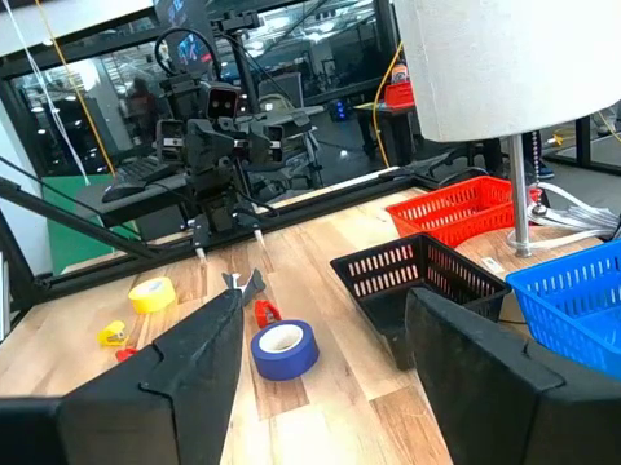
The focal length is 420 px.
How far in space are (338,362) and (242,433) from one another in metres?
0.10

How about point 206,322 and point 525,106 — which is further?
point 525,106

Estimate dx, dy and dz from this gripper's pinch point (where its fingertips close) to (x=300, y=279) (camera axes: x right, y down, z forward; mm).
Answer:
(-19, 43, 443)

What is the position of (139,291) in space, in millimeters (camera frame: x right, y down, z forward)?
(-244, 84, 584)

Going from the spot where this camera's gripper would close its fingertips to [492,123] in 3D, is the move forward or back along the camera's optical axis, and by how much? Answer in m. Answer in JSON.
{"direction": "forward", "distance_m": 0.197}

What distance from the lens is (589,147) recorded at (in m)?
2.77

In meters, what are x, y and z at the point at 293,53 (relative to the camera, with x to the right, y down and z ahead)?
(-0.150, -1.498, 3.501)

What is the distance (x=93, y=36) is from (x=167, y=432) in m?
4.34

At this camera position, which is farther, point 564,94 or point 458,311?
point 564,94

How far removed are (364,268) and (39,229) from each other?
3573 mm

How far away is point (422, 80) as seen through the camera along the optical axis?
0.33 m

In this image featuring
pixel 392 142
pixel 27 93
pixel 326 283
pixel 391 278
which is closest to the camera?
pixel 391 278

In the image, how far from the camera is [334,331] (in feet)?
1.40

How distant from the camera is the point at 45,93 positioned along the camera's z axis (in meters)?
3.45

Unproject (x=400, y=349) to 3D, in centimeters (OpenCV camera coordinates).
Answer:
(7.0, 9.2, 33.1)

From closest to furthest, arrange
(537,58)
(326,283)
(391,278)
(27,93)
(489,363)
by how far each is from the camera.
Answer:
(489,363) < (537,58) < (391,278) < (326,283) < (27,93)

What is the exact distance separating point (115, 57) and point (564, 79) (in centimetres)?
384.5

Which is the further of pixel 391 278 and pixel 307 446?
pixel 391 278

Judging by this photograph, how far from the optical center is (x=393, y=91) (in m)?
2.46

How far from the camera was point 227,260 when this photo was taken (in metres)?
0.68

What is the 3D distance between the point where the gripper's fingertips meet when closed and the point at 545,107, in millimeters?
261

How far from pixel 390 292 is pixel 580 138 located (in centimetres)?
292.4

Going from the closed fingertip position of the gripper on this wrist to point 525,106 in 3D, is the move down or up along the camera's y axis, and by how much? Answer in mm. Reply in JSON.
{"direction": "up", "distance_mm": 106}

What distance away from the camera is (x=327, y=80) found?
11.898ft

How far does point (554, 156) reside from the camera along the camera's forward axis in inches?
116.38

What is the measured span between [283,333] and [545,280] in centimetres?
22.9

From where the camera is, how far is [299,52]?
11.514 feet
